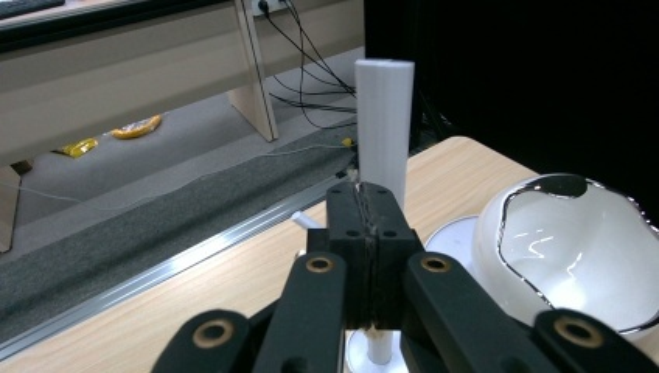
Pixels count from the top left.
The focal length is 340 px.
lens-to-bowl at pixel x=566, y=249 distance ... 11.7 inches
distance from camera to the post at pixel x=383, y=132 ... 5.0 inches
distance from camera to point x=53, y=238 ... 51.9 inches
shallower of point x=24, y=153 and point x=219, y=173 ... point x=24, y=153
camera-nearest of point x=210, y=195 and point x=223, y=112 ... point x=210, y=195
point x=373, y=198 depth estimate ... 4.1 inches
